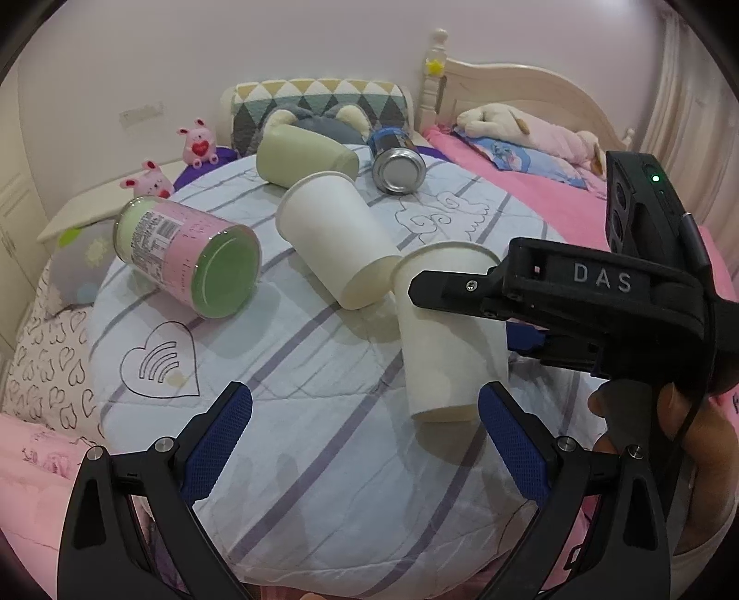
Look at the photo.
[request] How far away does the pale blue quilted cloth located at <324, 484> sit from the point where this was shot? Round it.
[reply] Somewhere near 0.12m.
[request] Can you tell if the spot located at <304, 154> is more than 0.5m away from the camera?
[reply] Nope
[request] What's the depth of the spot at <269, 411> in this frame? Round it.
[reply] About 0.14m from the camera.
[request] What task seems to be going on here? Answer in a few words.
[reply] Picking up or placing a paper cup
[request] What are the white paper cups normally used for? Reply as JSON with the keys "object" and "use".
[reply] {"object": "white paper cup", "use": "holding drinks"}
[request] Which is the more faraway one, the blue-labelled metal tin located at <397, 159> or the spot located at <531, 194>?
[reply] It's the spot located at <531, 194>.
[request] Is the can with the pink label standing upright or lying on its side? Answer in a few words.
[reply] Lying on its side
